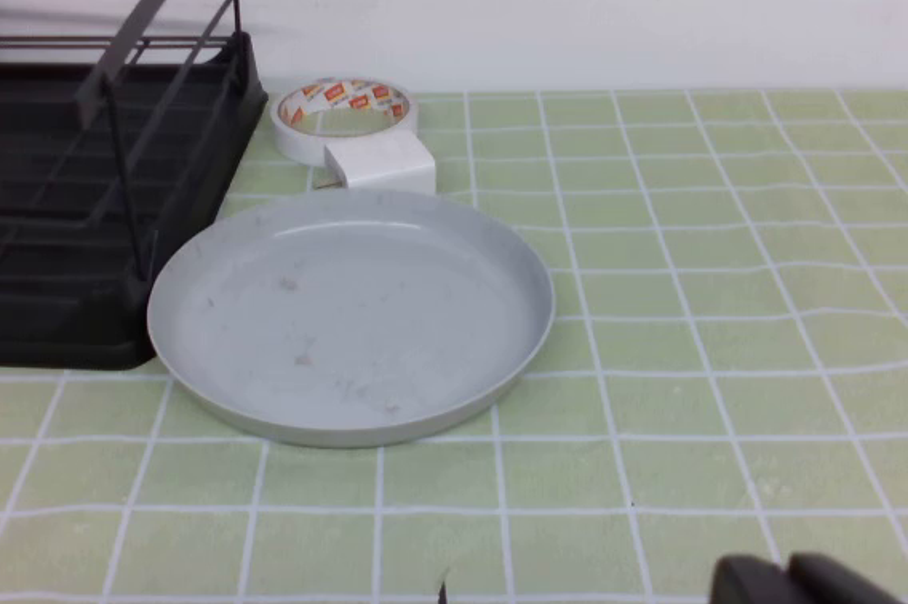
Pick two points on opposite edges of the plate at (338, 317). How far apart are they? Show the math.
Real span ≈ 18.9 cm
Opposite edges: (149, 318), (552, 318)
Apparent span = 552 − 149 = 403 px
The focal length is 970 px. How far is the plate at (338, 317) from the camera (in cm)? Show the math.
Distance = focal length × real span / apparent span = 970 × 18.9 / 403 = 45.5 cm
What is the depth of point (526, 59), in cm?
66.6
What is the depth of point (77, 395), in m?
0.437
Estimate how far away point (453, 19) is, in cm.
65.1
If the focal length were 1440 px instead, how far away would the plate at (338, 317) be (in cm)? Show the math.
Distance = focal length × real span / apparent span = 1440 × 18.9 / 403 = 67.5 cm
